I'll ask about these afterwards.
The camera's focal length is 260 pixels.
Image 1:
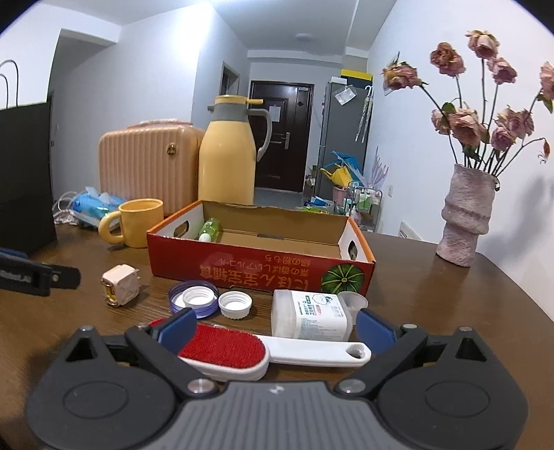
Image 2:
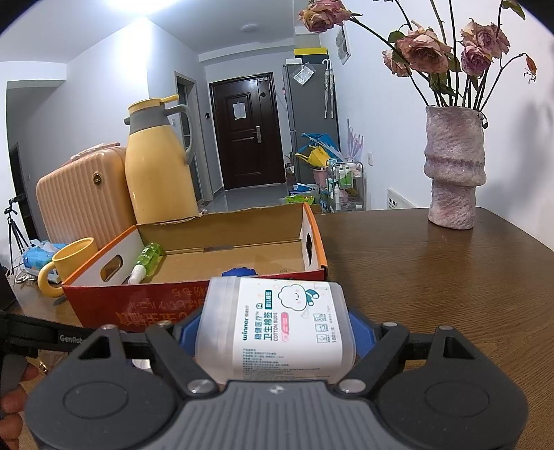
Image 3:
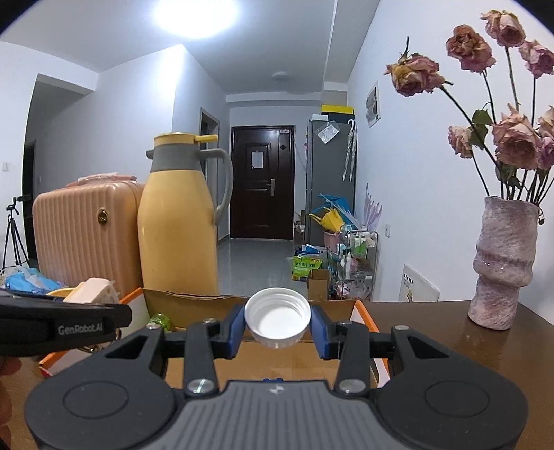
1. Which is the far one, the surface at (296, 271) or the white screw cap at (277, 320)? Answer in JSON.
{"result": "surface at (296, 271)"}
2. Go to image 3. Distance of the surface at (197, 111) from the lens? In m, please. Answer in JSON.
{"result_m": 2.945}
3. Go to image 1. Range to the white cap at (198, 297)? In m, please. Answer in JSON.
{"result_m": 0.308}
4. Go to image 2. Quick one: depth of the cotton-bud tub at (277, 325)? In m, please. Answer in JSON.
{"result_m": 0.119}
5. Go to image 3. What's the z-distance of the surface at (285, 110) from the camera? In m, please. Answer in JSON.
{"result_m": 4.165}
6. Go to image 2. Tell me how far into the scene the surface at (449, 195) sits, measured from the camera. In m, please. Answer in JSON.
{"result_m": 0.410}
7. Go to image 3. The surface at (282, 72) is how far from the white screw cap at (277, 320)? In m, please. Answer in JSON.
{"result_m": 3.983}
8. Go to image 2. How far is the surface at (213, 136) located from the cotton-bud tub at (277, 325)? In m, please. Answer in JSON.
{"result_m": 4.830}
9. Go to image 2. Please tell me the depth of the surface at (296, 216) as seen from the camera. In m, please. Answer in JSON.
{"result_m": 0.432}
